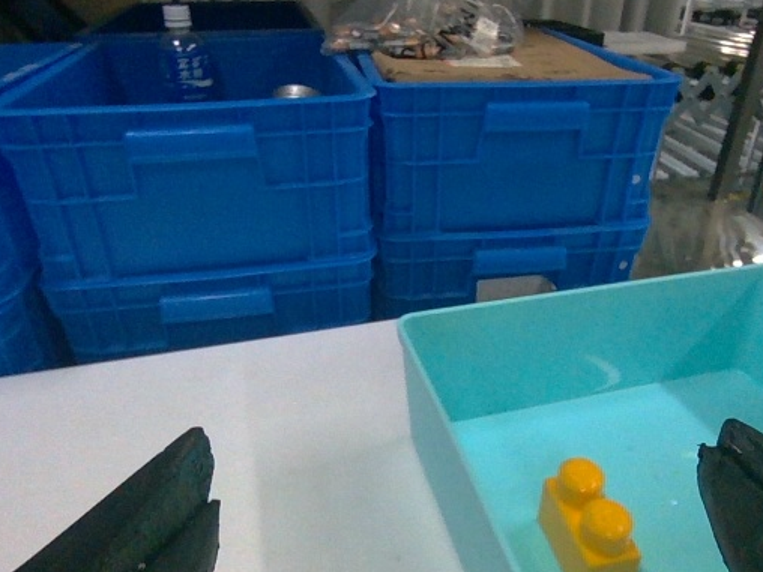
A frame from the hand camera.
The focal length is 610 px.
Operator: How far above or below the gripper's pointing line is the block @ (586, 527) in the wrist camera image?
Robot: 0.192 m down
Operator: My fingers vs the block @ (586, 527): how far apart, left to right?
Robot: 0.083 m to the right
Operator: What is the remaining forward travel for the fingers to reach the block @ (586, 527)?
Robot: About 0.135 m
